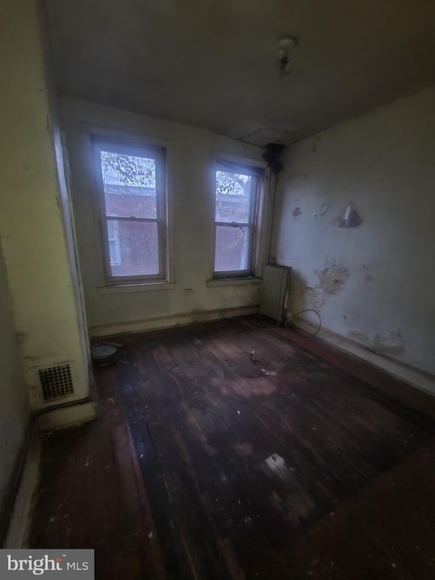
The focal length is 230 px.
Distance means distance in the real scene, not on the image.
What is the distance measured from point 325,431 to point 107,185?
2.96m

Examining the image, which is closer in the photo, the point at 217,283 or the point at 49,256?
the point at 49,256

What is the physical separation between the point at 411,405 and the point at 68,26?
357 centimetres

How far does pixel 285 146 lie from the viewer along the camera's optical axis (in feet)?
10.5

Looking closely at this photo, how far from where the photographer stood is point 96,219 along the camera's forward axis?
245 centimetres

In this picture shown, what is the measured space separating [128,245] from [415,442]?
3047 mm

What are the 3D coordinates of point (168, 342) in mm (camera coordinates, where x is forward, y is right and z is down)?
(2730, -579, 615)

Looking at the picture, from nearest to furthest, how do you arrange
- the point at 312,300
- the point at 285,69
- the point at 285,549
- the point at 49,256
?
the point at 285,549 → the point at 49,256 → the point at 285,69 → the point at 312,300

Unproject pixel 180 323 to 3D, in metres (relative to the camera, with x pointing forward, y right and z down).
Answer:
(3.16, -0.50, 0.46)

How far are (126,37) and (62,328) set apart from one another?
1.85 m

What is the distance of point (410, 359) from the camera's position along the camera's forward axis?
2115 millimetres

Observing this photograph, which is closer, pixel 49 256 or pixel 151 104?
pixel 49 256

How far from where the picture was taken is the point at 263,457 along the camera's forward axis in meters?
1.39

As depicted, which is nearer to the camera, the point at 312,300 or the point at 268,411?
the point at 268,411

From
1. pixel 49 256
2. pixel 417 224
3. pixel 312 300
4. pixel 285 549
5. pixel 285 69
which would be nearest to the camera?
pixel 285 549

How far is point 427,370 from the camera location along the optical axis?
6.59ft

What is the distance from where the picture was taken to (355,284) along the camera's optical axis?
2.53 m

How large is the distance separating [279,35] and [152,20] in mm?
760

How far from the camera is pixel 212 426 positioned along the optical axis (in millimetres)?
1602

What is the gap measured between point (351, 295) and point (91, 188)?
298cm

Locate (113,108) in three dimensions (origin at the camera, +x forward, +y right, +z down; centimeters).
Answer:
(231, -103, -180)

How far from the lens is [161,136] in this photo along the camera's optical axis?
2568mm

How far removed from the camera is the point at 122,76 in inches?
72.2
